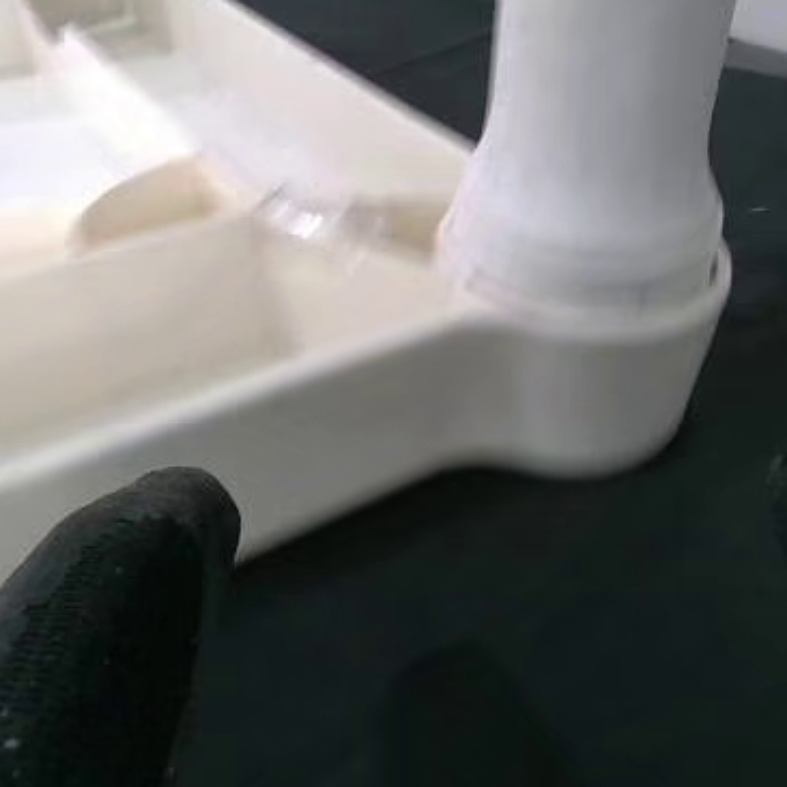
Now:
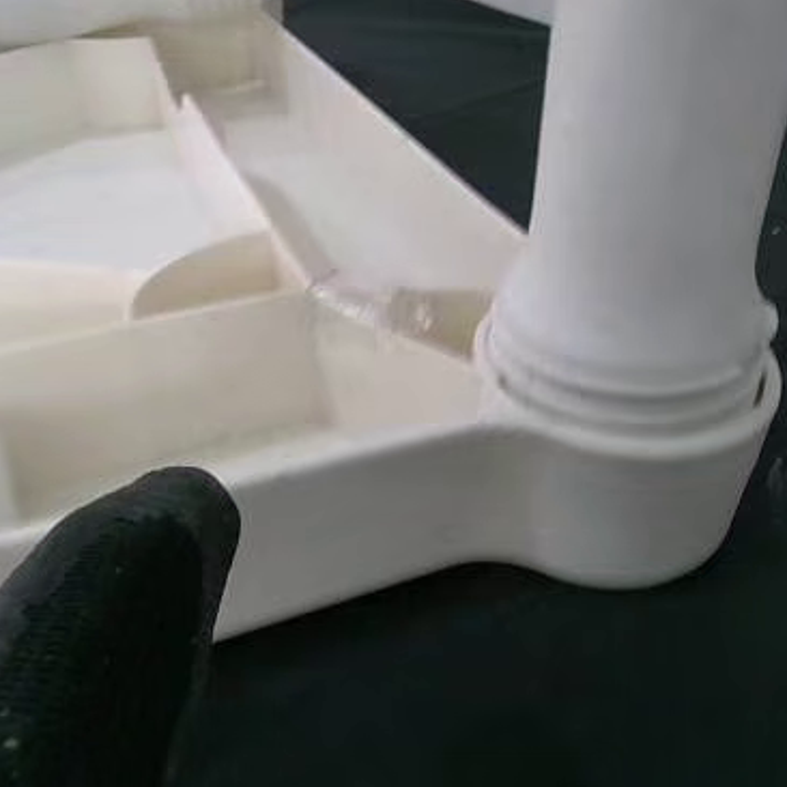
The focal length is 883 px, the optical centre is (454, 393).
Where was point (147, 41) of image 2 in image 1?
out of view
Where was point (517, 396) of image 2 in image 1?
[485, 293]
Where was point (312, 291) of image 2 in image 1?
[255, 209]
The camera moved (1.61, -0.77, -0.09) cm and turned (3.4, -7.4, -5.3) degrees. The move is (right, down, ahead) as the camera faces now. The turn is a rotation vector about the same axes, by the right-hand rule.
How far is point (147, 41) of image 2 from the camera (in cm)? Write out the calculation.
In image 1: out of view, so can't triangulate
Depth by eye ≈ 34.9 cm
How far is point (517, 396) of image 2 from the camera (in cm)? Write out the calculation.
In image 1: (485, 293)
Lens distortion: small
Without the rotation = (485, 293) rotated by (-3.4, 7.4, 5.3) degrees = (607, 353)
Disparity in x = 607 − 517 = 90 px
Pixels from centre = 607 − 454 = 153 px
Depth = (focal length × move right − pixels from centre × move ahead) / disparity = (883 × 1.61 − 153 × (-0.09)) / 90 = (1421.63 − (-13.77)) / 90 = 1435.4 / 90 = 15.9 cm
